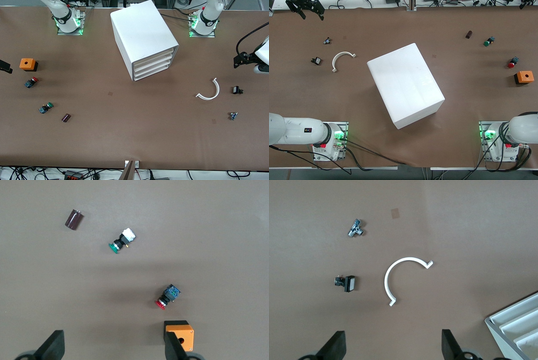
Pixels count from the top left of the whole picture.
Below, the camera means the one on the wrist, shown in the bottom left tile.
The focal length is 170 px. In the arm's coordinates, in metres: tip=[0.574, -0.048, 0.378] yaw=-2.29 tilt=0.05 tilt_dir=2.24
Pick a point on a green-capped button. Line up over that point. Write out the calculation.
Green-capped button: pixel (122, 241)
Where the gripper would land: (123, 271)
Error right in the picture ≈ -0.004 m
Error up in the picture ≈ 0.092 m
Picture right, in the arm's axes = (cos(yaw), sin(yaw)) = (cos(-2.29), sin(-2.29)) = (-0.659, -0.752)
Picture up, in the arm's axes = (-sin(yaw), cos(yaw)) = (0.752, -0.659)
Move = error right · picture right + error up · picture up = -0.004 · (-0.659, -0.752) + 0.092 · (0.752, -0.659) = (0.072, -0.058) m
Target = tip + move = (0.574, -0.048) + (0.072, -0.058) = (0.646, -0.106) m
Length of the move = √(0.072² + (-0.058)²) = 0.092 m
Lined up already (within 0.02 m)? 0.092 ≥ 0.02, so no
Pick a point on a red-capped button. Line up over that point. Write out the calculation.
Red-capped button: pixel (168, 297)
Where the gripper would land: (123, 271)
Error right in the picture ≈ 0.135 m
Error up in the picture ≈ -0.076 m
Picture right, in the arm's axes = (cos(yaw), sin(yaw)) = (cos(-2.29), sin(-2.29)) = (-0.659, -0.752)
Picture up, in the arm's axes = (-sin(yaw), cos(yaw)) = (0.752, -0.659)
Move = error right · picture right + error up · picture up = 0.135 · (-0.659, -0.752) + (-0.076) · (0.752, -0.659) = (-0.146, -0.051) m
Target = tip + move = (0.574, -0.048) + (-0.146, -0.051) = (0.428, -0.099) m
Length of the move = √((-0.146)² + (-0.051)²) = 0.155 m
Lined up already (within 0.02 m)? 0.155 ≥ 0.02, so no
